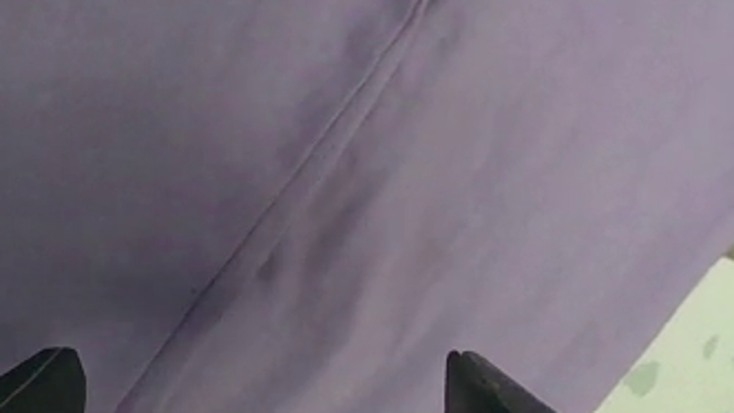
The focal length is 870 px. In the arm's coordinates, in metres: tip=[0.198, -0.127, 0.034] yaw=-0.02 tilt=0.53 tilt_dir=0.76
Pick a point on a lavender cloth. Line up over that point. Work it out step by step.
Lavender cloth: at (25, 16)
Spot straight below the gripper: (211, 287)
Gap right in the image ≈ -0.028 m
Gap up in the image ≈ 0.056 m
Image right, in the arm's axes = (cos(yaw), sin(yaw)) = (cos(-0.02), sin(-0.02)) = (1.000, -0.020)
Image up, in the arm's axes = (-sin(yaw), cos(yaw)) = (0.020, 1.000)
Move = gap right × image right + gap up × image up = -0.028 × (1.000, -0.020) + 0.056 × (0.020, 1.000) = (-0.027, 0.057) m
Target = tip + move = (0.198, -0.127) + (-0.027, 0.057) = (0.171, -0.070) m
Length of the move = √((-0.027)² + 0.057²) = 0.063 m
Lined up to begin with (within 0.02 m)? 0.063 ≥ 0.02, so no
